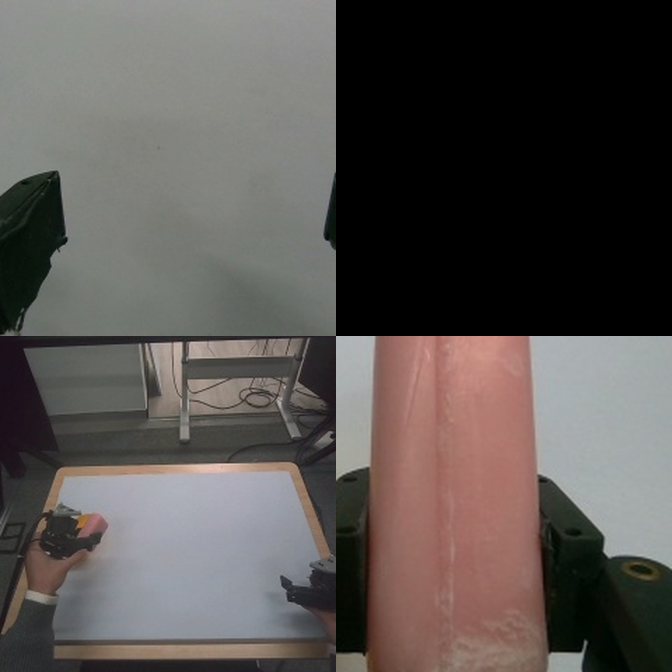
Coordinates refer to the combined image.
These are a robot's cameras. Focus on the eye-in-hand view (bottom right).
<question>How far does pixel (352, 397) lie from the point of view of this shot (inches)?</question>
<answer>It's 9.9 in away.</answer>
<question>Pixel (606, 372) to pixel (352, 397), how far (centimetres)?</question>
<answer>The distance is about 17.3 cm.</answer>
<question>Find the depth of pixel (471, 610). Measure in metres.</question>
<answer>It's 0.074 m away.</answer>
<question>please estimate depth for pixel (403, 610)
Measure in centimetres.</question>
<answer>I'd say 7.3 cm.</answer>
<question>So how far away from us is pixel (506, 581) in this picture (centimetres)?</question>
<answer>Roughly 7.8 cm.</answer>
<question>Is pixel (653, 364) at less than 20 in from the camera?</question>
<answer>Yes</answer>
